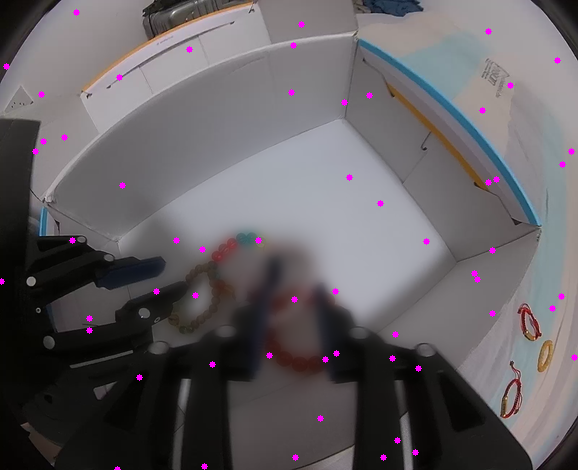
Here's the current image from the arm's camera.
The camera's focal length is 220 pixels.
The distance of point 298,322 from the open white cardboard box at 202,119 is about 19 cm.
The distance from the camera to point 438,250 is 20 cm.
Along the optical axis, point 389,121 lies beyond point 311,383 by 4 cm.
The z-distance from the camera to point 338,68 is 18 cm.
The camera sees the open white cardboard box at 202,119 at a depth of 16 cm.
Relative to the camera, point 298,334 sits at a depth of 18 cm.
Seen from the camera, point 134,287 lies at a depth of 19 cm.
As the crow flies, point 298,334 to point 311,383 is 5 cm.
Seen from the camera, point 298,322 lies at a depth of 18 cm.
